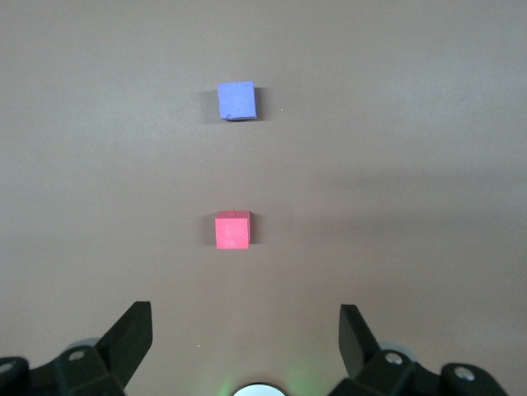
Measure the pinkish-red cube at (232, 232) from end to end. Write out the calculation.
Actual span ≈ 7.3 cm
Edge pixels: (232, 210), (232, 248)
Span in the image = 248 - 210 = 38 px
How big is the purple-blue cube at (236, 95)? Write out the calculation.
Actual span ≈ 6.3 cm
Edge pixels: (235, 81), (238, 119)
Span in the image = √((238 - 235)² + (119 - 81)²) = 38 px
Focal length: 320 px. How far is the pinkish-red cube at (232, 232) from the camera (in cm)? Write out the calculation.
Depth = focal length · actual span / span in the image = 320 · 7.3 / 38 = 61.5 cm
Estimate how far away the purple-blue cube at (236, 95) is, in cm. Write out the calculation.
Depth = focal length · actual span / span in the image = 320 · 6.3 / 38 = 53.1 cm
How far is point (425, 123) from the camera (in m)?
0.606
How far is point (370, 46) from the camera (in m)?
0.581
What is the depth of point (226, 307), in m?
0.684
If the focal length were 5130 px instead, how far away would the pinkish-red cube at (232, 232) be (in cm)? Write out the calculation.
Depth = focal length · actual span / span in the image = 5130 · 7.3 / 38 = 985.5 cm
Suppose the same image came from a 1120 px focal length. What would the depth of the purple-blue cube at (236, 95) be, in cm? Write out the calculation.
Depth = focal length · actual span / span in the image = 1120 · 6.3 / 38 = 185.7 cm
